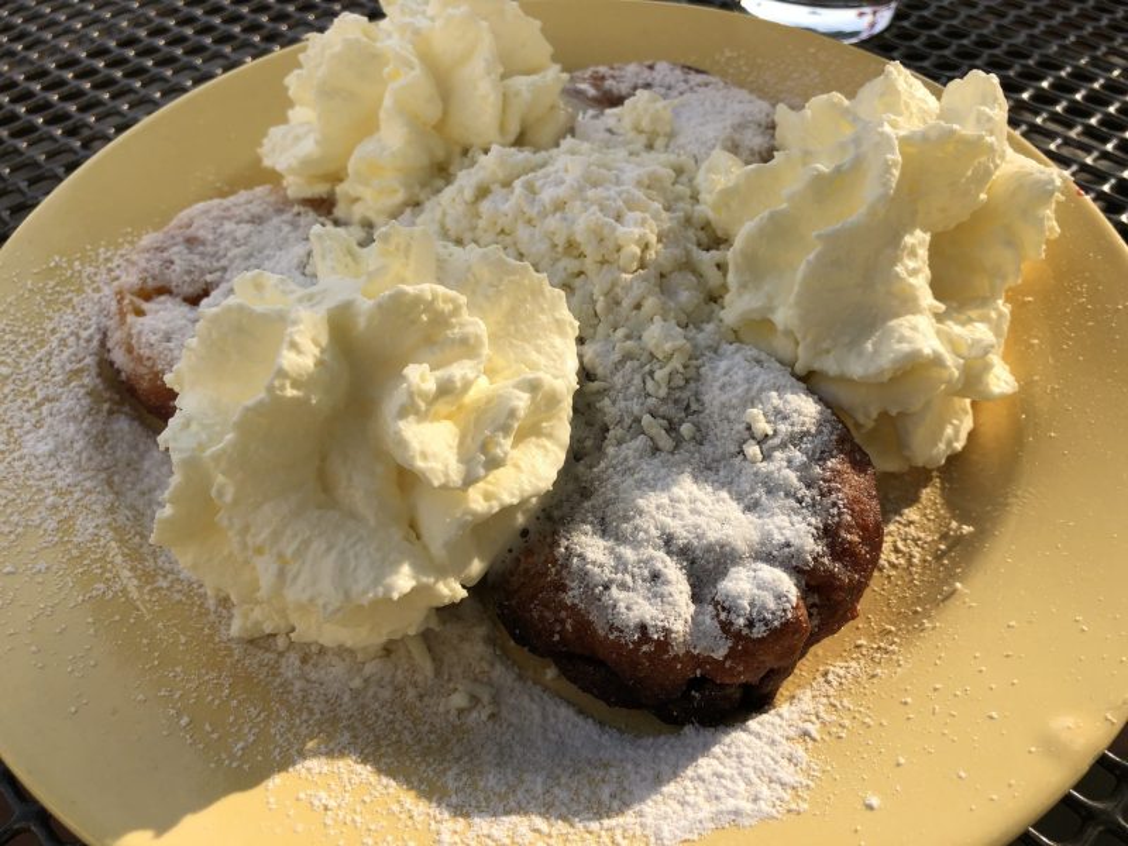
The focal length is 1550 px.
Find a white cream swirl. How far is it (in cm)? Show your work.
Pixel: (365, 433)
Opposite edges: (209, 590), (530, 268)
Span in pixels = √((530 − 209)² + (590 − 268)²) = 455 px
Real span ≈ 8.0 cm
Depth = focal length × real span / span in pixels = 1550 × 8.0 / 455 = 27.3 cm
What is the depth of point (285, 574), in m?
0.266
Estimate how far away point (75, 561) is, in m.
0.293
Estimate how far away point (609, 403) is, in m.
0.297
